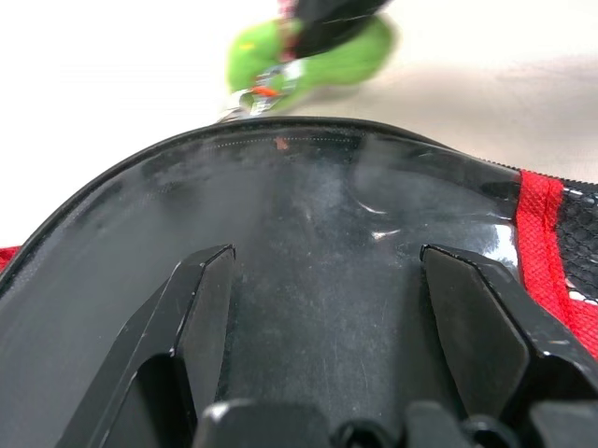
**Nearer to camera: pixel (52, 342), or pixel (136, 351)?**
Pixel (136, 351)

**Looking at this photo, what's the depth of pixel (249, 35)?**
Roughly 6.3 inches

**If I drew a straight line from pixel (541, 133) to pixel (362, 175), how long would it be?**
Roughly 3.6 inches

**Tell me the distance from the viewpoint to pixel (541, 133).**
Roughly 6.4 inches

